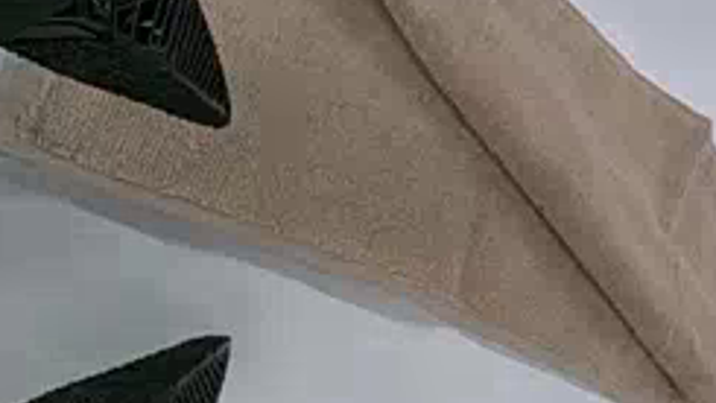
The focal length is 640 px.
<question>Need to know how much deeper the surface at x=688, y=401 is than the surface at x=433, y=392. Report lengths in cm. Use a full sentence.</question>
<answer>The depth gap between the surface at x=433, y=392 and the farther surface at x=688, y=401 is 7.9 cm.</answer>
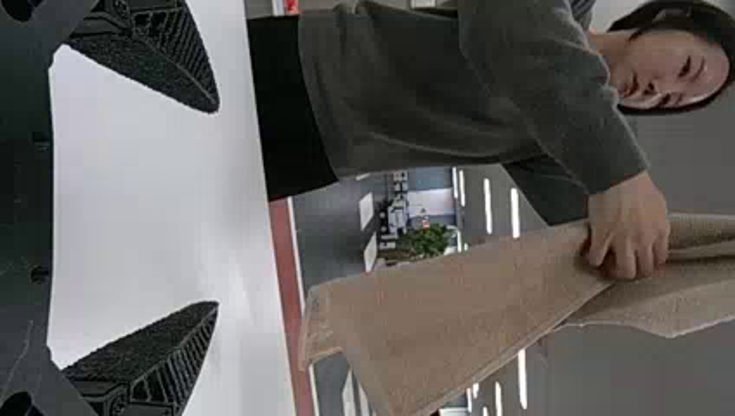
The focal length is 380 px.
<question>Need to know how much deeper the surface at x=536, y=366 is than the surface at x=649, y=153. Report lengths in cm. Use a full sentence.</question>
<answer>The depth gap between the surface at x=649, y=153 and the farther surface at x=536, y=366 is 306.2 cm.</answer>
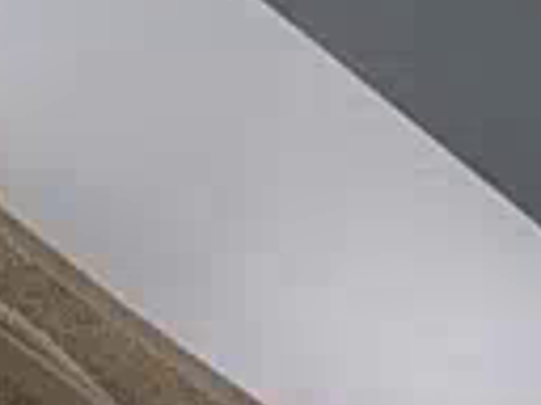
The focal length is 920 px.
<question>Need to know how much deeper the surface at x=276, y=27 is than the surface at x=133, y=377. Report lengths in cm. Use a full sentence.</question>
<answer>The depth gap between the surface at x=133, y=377 and the farther surface at x=276, y=27 is 9.6 cm.</answer>
